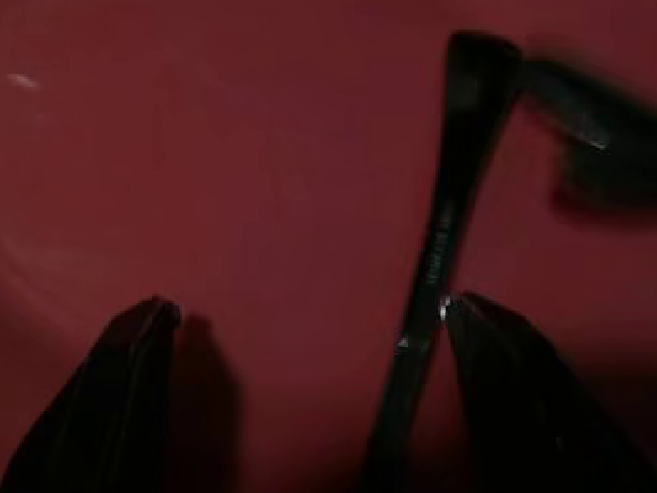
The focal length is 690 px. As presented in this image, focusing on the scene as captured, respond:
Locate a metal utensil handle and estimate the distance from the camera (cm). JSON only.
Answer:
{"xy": [438, 246], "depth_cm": 13.7}

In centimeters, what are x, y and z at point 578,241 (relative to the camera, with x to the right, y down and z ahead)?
(5.1, -0.1, 14.3)

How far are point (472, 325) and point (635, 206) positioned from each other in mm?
59

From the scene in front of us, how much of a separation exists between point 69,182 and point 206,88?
40 mm

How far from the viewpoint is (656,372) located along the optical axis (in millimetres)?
129

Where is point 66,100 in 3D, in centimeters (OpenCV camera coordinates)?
(-6.1, -3.4, 15.1)

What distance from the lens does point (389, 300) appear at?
0.136m

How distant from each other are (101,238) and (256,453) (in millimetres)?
53

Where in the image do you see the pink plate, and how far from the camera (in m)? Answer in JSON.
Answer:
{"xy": [159, 130], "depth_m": 0.151}

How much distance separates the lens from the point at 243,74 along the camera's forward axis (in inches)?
6.43

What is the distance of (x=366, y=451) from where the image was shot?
114 millimetres

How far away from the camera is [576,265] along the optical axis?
0.140 m

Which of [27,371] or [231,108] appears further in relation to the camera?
[231,108]

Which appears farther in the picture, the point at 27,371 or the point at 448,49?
the point at 448,49

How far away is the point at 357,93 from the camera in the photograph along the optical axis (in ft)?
0.539

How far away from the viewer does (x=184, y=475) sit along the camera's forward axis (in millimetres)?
109

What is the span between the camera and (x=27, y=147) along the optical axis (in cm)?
14.4

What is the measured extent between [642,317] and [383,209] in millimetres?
53
